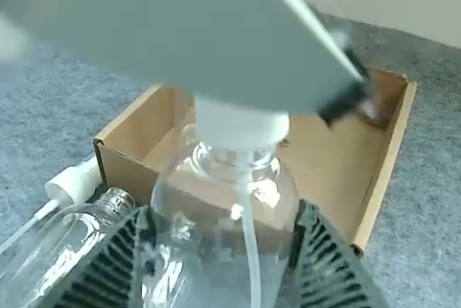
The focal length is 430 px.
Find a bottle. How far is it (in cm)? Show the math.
Position in the image: (213, 285)
Opposite edges: (156, 226), (290, 249)
Size in the image = √((290 - 156)² + (249 - 226)²) = 136 px
Real size ≈ 3.7 cm
Distance from the camera = focal length · real size / size in the image = 430 · 3.7 / 136 = 11.7 cm
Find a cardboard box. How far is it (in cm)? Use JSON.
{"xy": [340, 163], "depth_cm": 29.3}
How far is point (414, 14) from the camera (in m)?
0.426
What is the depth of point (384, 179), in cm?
22.7
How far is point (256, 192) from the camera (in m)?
0.107
